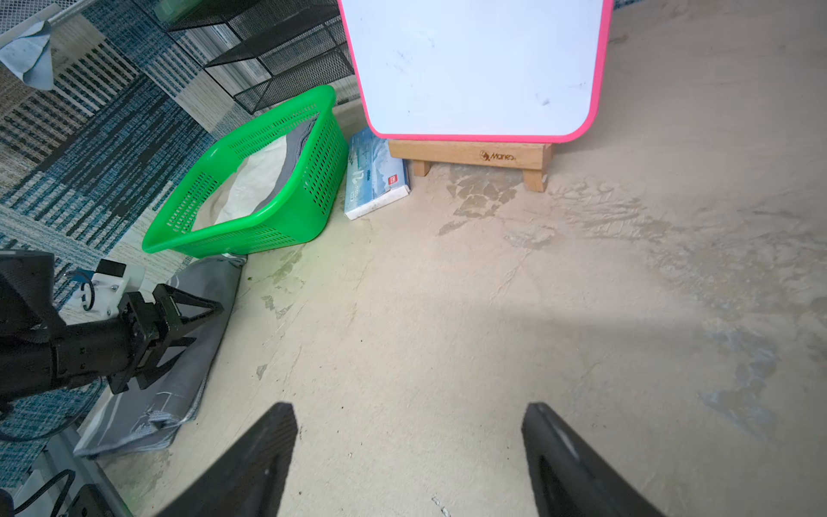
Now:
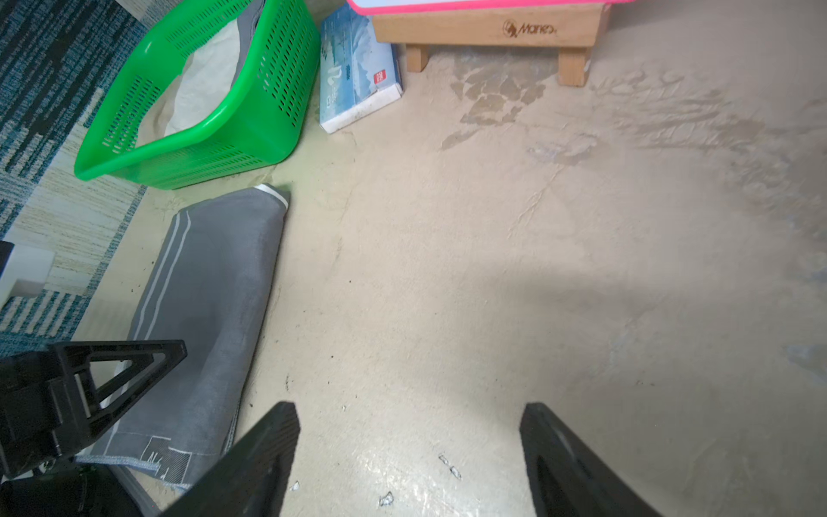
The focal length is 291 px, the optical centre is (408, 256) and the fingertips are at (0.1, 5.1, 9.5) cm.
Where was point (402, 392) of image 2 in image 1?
[401, 438]
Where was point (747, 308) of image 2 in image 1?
[670, 361]
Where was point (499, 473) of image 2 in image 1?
[483, 512]
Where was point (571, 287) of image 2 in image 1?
[539, 345]
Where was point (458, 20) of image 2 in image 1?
[448, 148]
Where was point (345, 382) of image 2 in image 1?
[352, 430]
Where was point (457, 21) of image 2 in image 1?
[448, 149]
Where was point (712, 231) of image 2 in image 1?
[640, 301]
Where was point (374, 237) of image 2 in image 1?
[383, 303]
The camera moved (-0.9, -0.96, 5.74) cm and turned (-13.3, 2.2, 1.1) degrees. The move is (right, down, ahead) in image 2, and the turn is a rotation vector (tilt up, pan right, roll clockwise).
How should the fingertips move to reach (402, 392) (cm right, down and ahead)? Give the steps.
Same point in image 1: (401, 438)
Lens distortion: small, but non-square pixels can throw off triangulation
Depth by eye ≈ 21.1 cm
Right of the camera ≈ -0.4 cm
Down from the camera ≈ 9.2 cm
Offset = (right, down, depth) − fingertips = (-0.4, 9.2, 21.1) − (0.1, 5.1, 9.5) = (-0.5, 4.1, 11.6) cm
Between the fingers? no
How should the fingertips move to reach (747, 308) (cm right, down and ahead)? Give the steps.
Same point in image 1: (670, 361)
Lens distortion: small
Without the rotation = (670, 361) rotated by (13.3, -2.2, -1.1) degrees = (639, 283)
Shift in x = 639 − 747 = -108 px
Pixels from centre = 639 − 408 = 231 px
Depth = (focal length × move right − pixels from centre × move ahead) ÷ shift = (291 × (-0.9) − 231 × 5.74) ÷ (-108) = (-261.9 − 1325.94) ÷ (-108) = -1587.84 ÷ (-108) = 14.7 cm
Right of the camera = (x − centre x) × depth ÷ focal length = (747 − 408) × 14.7 ÷ 291 = 17.1 cm
Down from the camera = (y − centre y) × depth ÷ focal length = (308 − 256) × 14.7 ÷ 291 = 2.6 cm
Offset = (right, down, depth) − fingertips = (17.1, 2.6, 14.7) − (0.1, 5.1, 9.5) = (17.0, -2.5, 5.2) cm
Between the fingers? no
